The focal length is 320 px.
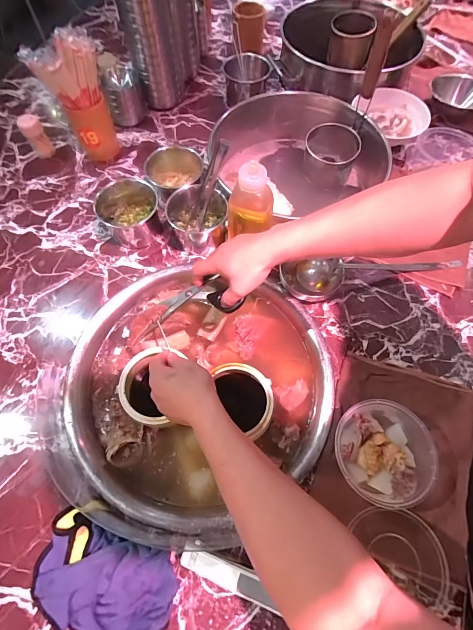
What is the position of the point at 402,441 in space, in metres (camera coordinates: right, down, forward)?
(0.249, 0.189, 0.483)

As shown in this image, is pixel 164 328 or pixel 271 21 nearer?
pixel 164 328

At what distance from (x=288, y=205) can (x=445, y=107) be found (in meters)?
0.478

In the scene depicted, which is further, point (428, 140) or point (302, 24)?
point (302, 24)

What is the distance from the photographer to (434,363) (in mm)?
561

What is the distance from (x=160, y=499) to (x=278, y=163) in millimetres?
733

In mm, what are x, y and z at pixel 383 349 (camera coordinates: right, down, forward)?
(260, 61, 571)

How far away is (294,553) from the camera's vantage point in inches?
10.37

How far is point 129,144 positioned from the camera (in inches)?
31.61

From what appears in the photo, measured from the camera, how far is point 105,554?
16.46 inches

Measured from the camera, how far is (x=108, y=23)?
1.025m

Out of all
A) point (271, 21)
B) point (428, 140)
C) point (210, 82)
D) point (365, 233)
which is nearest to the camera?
point (365, 233)

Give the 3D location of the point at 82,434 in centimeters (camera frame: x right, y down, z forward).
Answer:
(-24.1, 18.7, 50.3)

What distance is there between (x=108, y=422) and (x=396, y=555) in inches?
18.30

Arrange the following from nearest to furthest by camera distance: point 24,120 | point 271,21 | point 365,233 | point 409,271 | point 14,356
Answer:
point 365,233 < point 14,356 < point 409,271 < point 24,120 < point 271,21

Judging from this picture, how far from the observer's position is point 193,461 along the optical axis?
51.4cm

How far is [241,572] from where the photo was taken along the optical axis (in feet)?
1.274

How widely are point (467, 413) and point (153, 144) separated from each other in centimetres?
86.6

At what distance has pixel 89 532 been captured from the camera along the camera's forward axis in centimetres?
44.1

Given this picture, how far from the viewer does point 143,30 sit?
0.692 m

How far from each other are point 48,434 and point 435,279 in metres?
0.738

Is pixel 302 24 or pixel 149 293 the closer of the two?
pixel 149 293

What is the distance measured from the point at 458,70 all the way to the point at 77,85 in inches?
40.77
